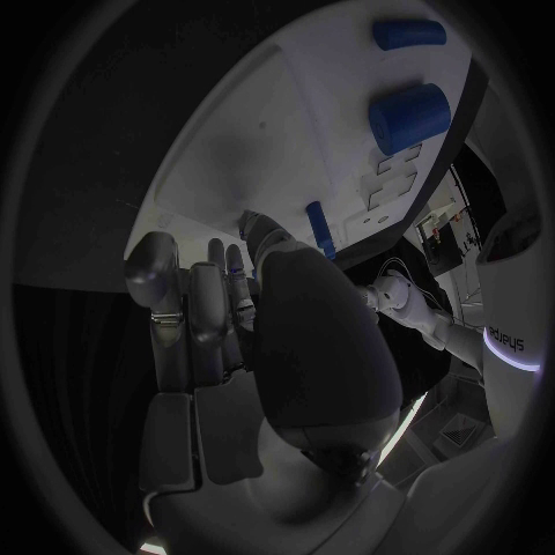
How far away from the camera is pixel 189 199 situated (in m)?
0.095

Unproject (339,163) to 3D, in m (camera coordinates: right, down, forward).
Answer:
(0.059, -0.082, 0.119)

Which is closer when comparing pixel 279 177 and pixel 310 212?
pixel 279 177

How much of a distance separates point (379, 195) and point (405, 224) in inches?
13.36

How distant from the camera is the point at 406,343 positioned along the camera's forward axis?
0.968 meters

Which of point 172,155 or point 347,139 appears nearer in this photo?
point 172,155

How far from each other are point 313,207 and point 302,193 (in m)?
0.021

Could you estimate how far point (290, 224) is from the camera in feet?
0.570

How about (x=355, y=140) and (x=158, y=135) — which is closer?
(x=158, y=135)

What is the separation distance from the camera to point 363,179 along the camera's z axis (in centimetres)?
14.3

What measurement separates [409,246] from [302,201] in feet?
4.791

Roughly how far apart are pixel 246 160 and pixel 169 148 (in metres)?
0.051

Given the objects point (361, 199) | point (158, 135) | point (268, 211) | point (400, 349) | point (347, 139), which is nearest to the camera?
point (158, 135)

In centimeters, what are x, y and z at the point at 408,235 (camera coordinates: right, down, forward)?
(120.8, -29.9, 106.6)

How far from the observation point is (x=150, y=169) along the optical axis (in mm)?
75

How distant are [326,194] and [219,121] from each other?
0.376 ft

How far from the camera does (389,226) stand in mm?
313

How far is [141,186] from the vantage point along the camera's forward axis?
8.1cm

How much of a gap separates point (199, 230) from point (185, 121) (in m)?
0.093

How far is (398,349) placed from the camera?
99.6 centimetres

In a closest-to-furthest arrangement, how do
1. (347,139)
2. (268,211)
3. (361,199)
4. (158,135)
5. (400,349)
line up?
(158,135)
(347,139)
(268,211)
(361,199)
(400,349)

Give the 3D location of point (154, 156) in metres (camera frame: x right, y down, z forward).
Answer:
(-0.075, -0.061, 0.070)

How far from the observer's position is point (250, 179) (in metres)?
0.101
